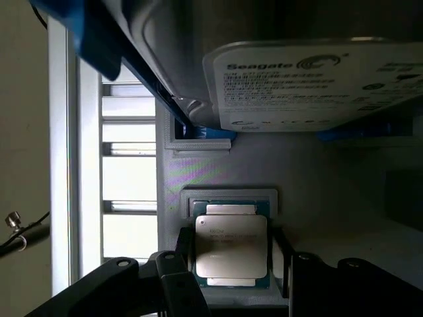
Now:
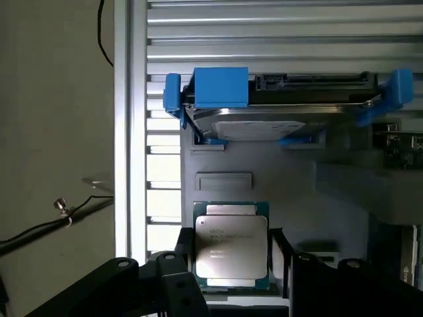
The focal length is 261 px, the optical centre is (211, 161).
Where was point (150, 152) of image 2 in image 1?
[109, 153]
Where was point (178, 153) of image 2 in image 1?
[153, 154]
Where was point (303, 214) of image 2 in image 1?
[364, 255]
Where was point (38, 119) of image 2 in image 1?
[18, 116]
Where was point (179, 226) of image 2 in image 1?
hidden
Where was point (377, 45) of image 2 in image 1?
out of view
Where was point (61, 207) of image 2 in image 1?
[13, 224]
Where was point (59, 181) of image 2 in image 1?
[43, 184]
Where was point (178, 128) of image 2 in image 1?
[152, 113]
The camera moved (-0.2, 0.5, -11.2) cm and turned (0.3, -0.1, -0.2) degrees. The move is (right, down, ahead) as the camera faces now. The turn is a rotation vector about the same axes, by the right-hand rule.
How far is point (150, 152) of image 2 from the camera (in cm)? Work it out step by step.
In image 1: (109, 153)
Lens distortion: small
Corrected for the turn = (109, 153) rotated by (-0.3, 0.1, 0.2) degrees = (110, 154)
Parallax in x = 110 − 150 = -40 px
Pixels from centre = 110 − 211 = -101 px
Depth = (focal length × move right − pixels from centre × move ahead) / parallax = (261 × (-0.2) − (-101) × (-11.2)) / (-40) = (-52.2 − 1131.2) / (-40) = -1183.4 / (-40) = 29.6 cm
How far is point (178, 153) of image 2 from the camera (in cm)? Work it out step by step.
In image 1: (153, 154)
Lens distortion: small
Corrected for the turn = (153, 154) rotated by (-0.3, 0.1, 0.2) degrees = (154, 155)
Parallax in x = 154 − 178 = -24 px
Pixels from centre = 154 − 211 = -57 px
Depth = (focal length × move right − pixels from centre × move ahead) / parallax = (261 × (-0.2) − (-57) × (-11.2)) / (-24) = (-52.2 − 638.4) / (-24) = -690.6 / (-24) = 28.8 cm
